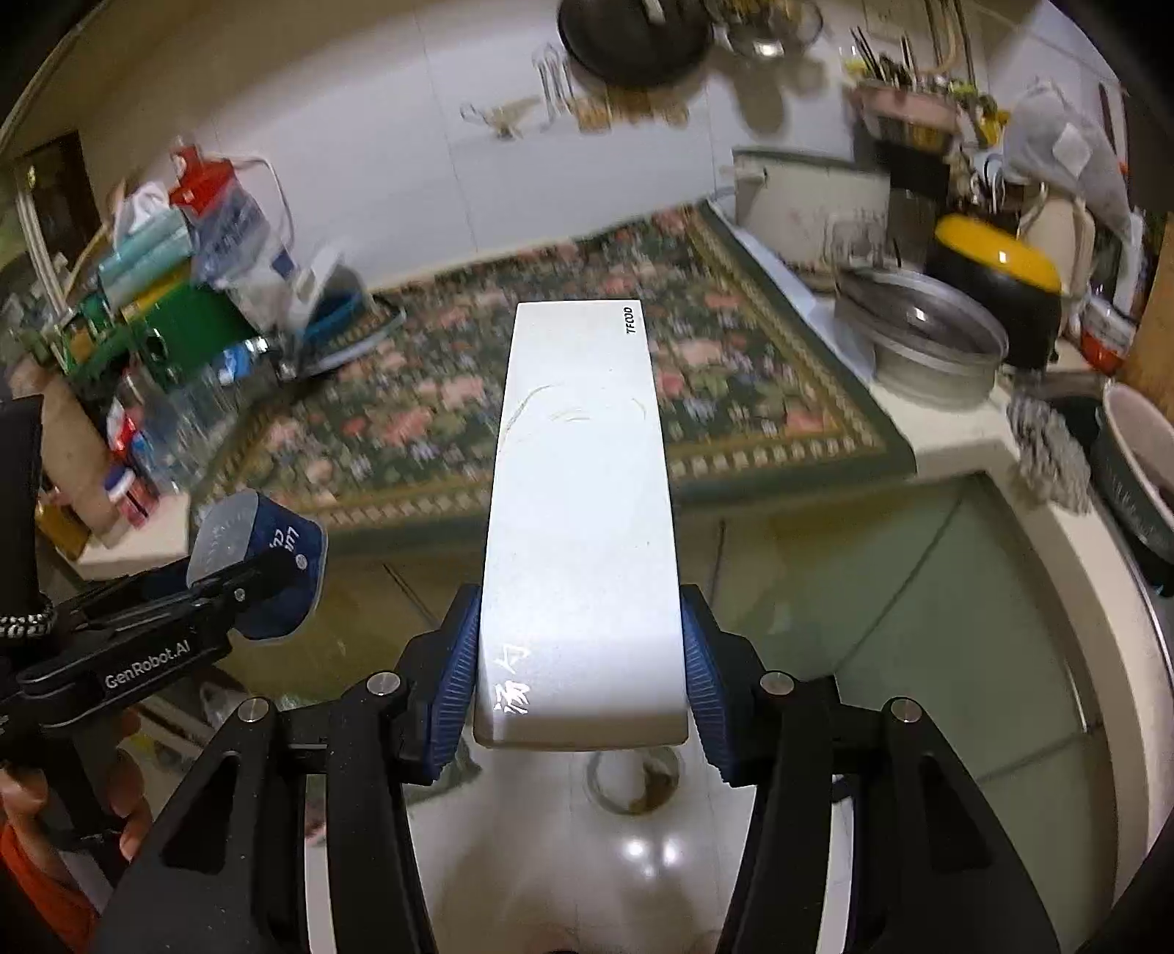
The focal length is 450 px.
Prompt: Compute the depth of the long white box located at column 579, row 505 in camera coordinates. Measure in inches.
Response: 5 in.

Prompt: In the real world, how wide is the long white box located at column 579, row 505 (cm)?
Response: 5 cm.

